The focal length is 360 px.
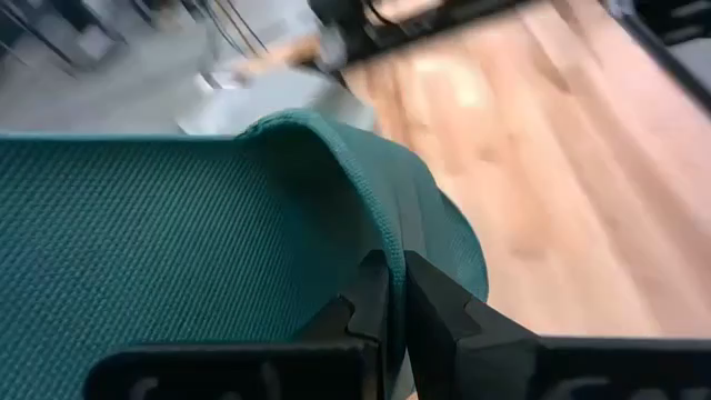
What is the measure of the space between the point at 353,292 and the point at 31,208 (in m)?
0.107

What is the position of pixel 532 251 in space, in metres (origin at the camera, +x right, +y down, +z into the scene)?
(0.180, 0.050, 0.370)

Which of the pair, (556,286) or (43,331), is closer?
(43,331)

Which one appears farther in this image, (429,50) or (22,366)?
(429,50)

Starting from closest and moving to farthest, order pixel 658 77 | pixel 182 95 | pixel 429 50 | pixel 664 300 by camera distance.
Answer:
pixel 664 300 < pixel 658 77 < pixel 429 50 < pixel 182 95

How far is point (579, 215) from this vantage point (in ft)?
1.221

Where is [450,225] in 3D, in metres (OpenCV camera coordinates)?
(0.039, 0.009, 0.153)

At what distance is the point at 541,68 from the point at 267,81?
38.7cm

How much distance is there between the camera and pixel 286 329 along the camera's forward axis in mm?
139

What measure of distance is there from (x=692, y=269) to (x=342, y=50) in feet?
1.875

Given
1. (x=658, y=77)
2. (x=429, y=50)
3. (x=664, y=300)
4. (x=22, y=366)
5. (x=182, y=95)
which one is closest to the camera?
(x=22, y=366)

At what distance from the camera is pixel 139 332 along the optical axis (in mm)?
118

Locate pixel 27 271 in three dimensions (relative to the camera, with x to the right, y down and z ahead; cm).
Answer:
(-10.0, 2.1, 10.8)

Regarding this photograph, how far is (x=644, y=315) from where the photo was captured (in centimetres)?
30.6

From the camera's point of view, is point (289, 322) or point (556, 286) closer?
point (289, 322)

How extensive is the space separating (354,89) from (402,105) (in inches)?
4.18

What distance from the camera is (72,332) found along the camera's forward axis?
11.1cm

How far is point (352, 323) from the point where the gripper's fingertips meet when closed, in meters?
0.048

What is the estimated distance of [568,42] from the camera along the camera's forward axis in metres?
0.510

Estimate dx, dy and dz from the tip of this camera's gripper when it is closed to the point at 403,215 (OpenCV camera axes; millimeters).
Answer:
(4, -15, 4)

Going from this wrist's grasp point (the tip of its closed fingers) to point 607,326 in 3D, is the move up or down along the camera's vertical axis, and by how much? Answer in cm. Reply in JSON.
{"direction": "down", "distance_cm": 8.8}

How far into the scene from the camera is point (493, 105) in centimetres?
49.7

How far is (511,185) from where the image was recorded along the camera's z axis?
0.420 metres

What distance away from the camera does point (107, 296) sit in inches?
4.59

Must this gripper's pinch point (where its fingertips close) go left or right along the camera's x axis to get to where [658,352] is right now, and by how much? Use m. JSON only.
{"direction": "right", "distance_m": 0.019}

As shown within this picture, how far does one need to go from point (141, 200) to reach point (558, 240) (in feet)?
1.222

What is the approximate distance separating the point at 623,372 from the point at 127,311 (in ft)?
0.438
